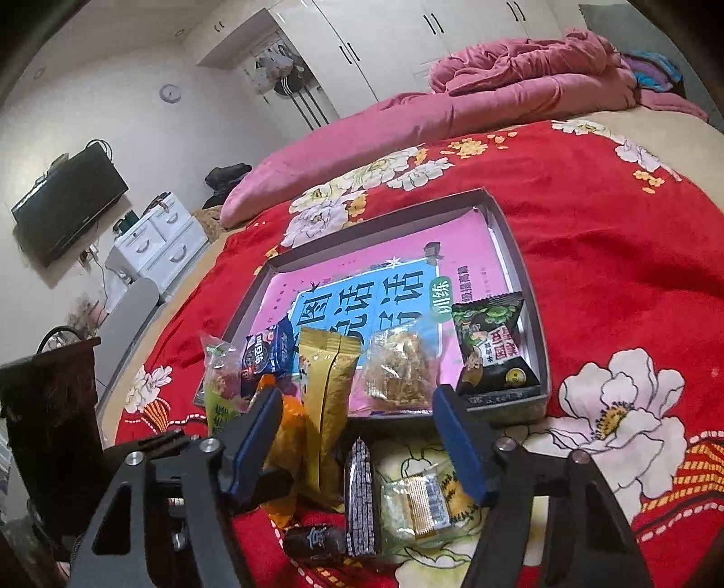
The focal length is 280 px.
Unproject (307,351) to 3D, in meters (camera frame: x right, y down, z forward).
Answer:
(-0.029, 0.019, 0.152)

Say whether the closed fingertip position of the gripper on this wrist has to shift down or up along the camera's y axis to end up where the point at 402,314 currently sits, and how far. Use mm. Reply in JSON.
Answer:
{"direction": "up", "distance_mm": 38}

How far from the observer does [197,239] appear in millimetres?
1502

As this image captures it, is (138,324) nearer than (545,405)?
No

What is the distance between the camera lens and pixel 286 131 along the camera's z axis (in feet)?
9.274

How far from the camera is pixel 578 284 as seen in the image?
0.159 m

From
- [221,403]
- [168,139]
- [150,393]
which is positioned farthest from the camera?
[168,139]

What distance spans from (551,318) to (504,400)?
0.074 metres

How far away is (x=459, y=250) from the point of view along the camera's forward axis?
246mm

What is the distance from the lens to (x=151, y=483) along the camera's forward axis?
54mm

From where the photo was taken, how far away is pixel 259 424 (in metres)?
0.087

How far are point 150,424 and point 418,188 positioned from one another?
512 millimetres

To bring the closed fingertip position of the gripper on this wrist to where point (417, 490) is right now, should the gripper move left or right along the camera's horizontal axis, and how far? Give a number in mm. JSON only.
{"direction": "right", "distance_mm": 28}

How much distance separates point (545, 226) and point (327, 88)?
2.703 m

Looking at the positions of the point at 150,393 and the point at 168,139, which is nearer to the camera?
the point at 150,393

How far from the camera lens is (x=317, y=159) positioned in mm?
615

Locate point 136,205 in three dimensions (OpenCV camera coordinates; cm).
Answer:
(-156.9, -78.7, 137.5)

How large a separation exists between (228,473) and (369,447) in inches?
4.77

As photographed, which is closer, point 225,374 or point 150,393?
point 225,374

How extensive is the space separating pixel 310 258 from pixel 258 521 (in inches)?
12.20

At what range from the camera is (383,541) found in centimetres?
10.5

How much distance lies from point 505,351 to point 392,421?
2.91 inches

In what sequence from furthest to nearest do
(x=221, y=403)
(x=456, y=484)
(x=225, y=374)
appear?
(x=225, y=374), (x=221, y=403), (x=456, y=484)

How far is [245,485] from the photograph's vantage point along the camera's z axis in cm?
6.6

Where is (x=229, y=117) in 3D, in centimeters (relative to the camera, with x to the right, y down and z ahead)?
(-137.5, -211.7, 215.2)

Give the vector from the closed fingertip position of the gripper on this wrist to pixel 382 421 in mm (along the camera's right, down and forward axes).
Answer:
(12, 23, 19)

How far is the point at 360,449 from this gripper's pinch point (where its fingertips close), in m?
0.039
